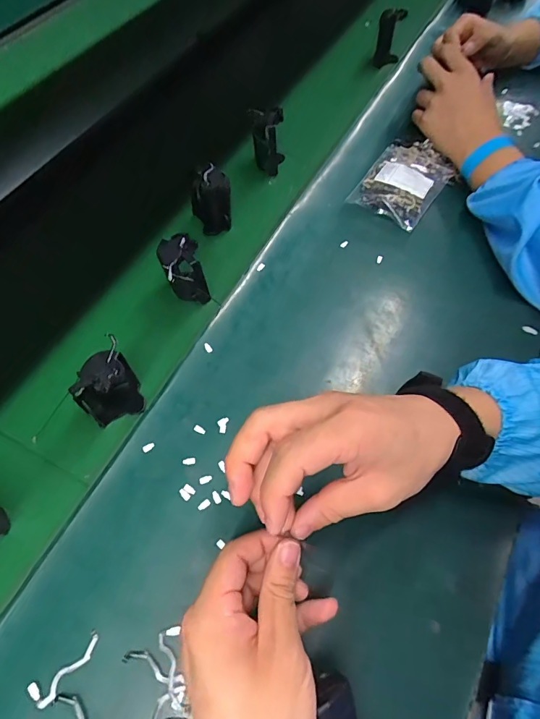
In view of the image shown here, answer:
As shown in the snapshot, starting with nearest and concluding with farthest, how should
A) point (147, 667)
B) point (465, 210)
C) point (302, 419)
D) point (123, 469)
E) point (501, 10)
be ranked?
point (302, 419), point (147, 667), point (123, 469), point (465, 210), point (501, 10)

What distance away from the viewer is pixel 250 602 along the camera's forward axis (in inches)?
10.88

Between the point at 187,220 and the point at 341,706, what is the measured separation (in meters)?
0.485

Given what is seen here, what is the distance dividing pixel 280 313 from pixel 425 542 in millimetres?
259

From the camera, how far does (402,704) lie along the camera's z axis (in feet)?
1.001

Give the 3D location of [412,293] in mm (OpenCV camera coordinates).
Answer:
(166, -77, 477)

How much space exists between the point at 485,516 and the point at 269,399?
0.716ft

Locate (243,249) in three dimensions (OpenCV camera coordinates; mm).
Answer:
(-33, -139, 516)

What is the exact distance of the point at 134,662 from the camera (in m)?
0.304

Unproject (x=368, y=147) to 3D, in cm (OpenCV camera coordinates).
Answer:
(13.9, -30.2, 58.2)

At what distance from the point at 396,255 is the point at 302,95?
46.0 cm

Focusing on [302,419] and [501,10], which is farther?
[501,10]

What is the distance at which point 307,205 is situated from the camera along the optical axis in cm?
51.0

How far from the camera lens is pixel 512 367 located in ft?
1.050

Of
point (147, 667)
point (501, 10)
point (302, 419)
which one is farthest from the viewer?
point (501, 10)

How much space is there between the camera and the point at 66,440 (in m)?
0.395

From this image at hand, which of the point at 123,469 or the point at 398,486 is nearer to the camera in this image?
the point at 398,486

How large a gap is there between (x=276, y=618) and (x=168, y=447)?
186 mm

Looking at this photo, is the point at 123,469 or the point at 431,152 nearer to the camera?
the point at 123,469

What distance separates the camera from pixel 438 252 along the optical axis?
49.7 centimetres

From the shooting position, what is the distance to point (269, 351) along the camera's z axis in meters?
0.425

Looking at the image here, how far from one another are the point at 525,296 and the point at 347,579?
364mm

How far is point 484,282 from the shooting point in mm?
483
